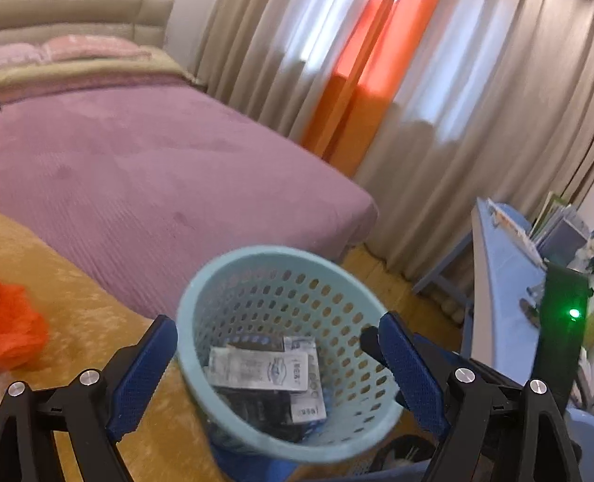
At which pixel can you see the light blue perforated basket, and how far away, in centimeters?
(232, 268), 33.0 centimeters
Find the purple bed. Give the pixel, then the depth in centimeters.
(101, 165), 63.0 centimeters
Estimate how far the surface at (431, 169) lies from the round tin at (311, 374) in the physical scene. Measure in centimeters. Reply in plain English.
This photo doesn't show any round tin.
